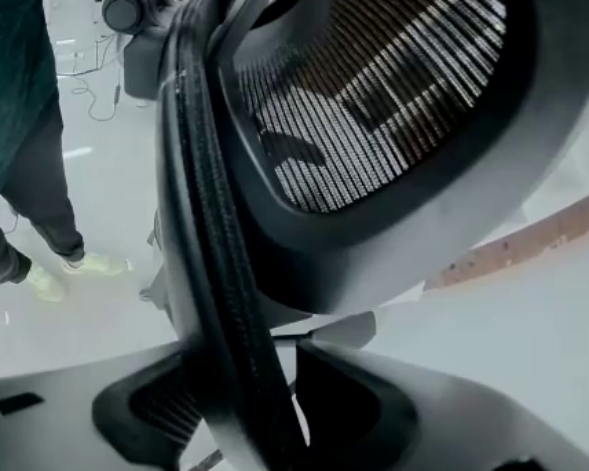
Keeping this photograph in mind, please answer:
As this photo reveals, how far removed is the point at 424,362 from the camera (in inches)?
31.30

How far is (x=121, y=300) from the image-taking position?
28.24 inches

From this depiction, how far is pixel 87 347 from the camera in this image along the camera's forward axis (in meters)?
0.536

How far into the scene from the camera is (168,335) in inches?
30.69

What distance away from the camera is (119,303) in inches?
27.78

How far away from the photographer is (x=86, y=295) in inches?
24.35

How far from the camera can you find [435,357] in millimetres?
781
